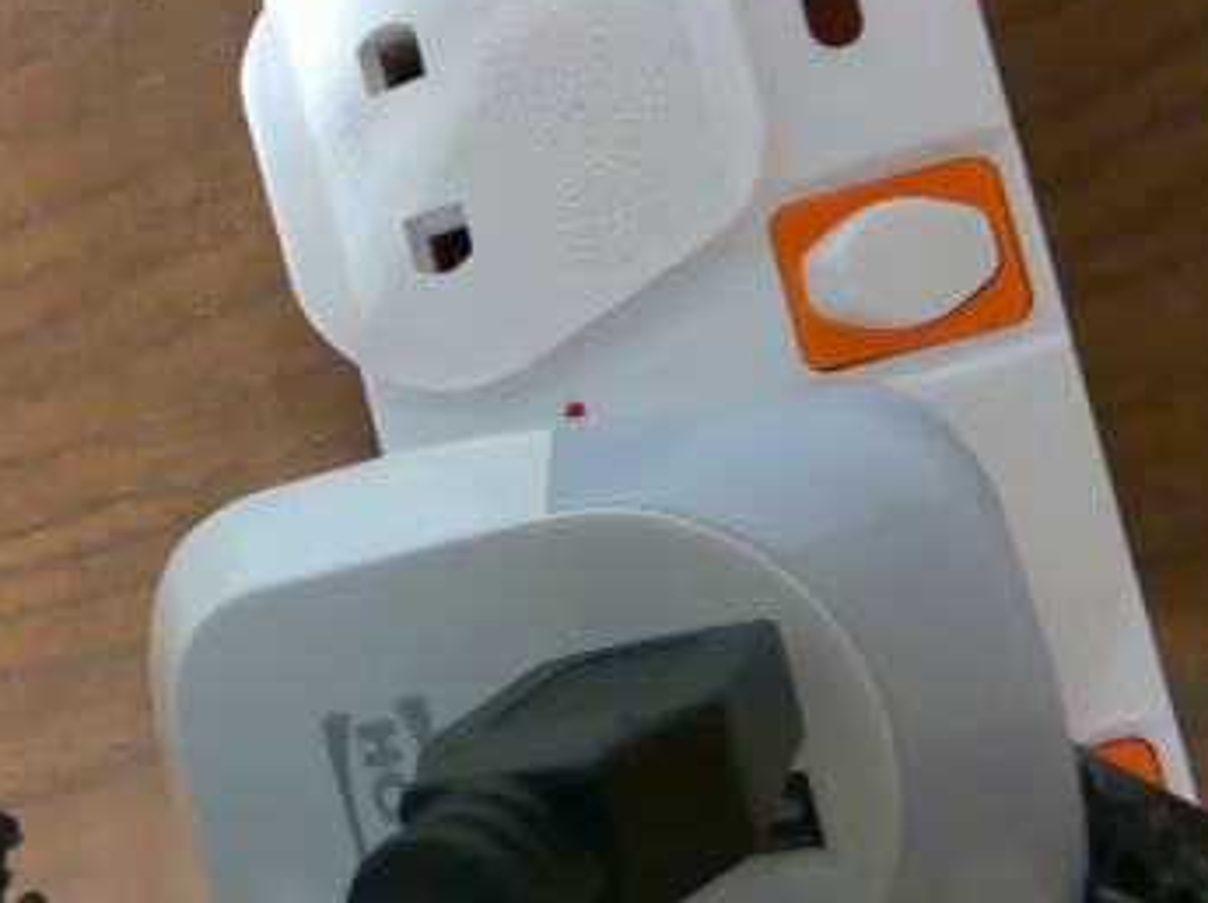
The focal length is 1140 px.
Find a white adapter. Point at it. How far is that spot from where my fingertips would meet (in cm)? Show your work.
Where the fingertips would meet: at (458, 884), depth ≈ 9.5 cm
White adapter: at (625, 85), depth ≈ 10.0 cm
Ahead = object depth - fingertip depth = 10.0 - 9.5 = 0.5 cm
Right of the fingertips ≈ 1.5 cm
Down from the fingertips ≈ -6.8 cm
Total distance = sqrt(ahead^2 + right^2 + down^2) = sqrt(0.5^2 + 1.5^2 + (-6.8)^2) = 7.0 cm
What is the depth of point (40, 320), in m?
0.158
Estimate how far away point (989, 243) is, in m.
0.101
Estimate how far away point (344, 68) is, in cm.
10.7
